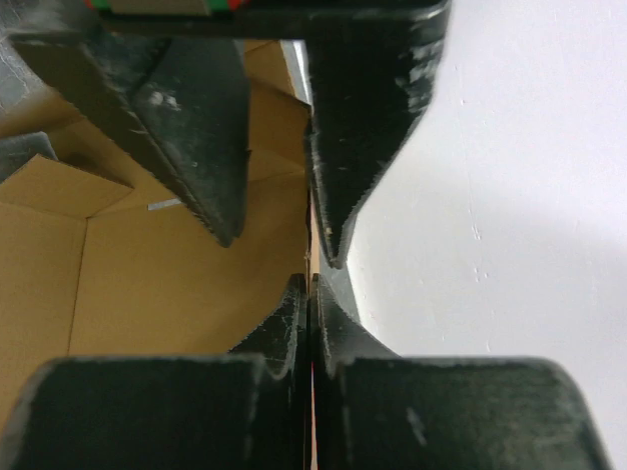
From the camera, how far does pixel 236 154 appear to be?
13.3 cm

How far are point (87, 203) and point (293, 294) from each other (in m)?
0.192

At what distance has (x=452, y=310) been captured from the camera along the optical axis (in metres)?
0.565

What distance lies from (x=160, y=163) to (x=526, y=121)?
1.583 ft

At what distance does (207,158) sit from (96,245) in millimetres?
185

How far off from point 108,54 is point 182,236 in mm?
167

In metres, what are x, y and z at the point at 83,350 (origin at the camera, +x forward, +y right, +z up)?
(0.247, -0.147, -0.074)

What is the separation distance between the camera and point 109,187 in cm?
23.9

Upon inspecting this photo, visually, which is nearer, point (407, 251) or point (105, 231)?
point (105, 231)

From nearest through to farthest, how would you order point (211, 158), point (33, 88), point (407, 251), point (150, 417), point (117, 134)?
point (150, 417) → point (117, 134) → point (211, 158) → point (33, 88) → point (407, 251)

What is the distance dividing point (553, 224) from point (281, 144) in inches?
16.83

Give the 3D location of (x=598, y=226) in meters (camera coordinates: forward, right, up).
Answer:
(0.457, 0.336, 0.010)

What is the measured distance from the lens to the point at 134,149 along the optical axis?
0.326 ft

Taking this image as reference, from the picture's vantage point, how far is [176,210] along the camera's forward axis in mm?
245

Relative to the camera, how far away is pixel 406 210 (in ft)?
1.844

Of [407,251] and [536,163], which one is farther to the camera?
[407,251]

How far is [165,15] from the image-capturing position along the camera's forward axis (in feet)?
0.213

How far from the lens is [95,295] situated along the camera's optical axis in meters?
0.251

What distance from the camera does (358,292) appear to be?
0.613 meters

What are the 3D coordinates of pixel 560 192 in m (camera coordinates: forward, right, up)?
(0.466, 0.297, 0.051)

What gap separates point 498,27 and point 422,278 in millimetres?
335

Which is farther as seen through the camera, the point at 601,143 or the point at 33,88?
the point at 601,143

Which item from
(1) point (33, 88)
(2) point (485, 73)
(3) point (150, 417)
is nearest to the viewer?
(3) point (150, 417)
